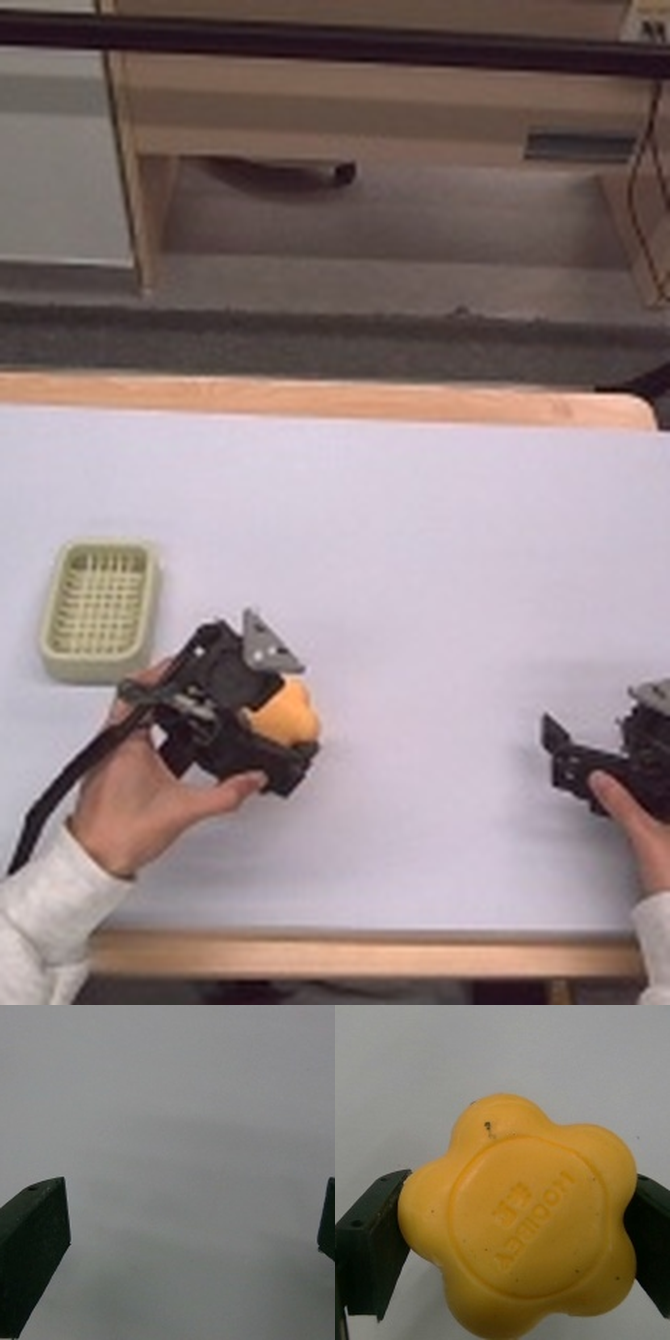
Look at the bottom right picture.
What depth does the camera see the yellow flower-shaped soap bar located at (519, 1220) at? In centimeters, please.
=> Approximately 6.9 centimeters.
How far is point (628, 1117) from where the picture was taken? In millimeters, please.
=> 173 millimeters.
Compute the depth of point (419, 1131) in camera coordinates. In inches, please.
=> Looks like 6.4 inches.
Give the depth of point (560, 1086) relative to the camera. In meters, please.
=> The depth is 0.177 meters.
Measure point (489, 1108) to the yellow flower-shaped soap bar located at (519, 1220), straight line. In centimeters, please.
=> Roughly 2.8 centimeters in a straight line.
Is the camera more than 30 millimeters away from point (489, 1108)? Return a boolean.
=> True
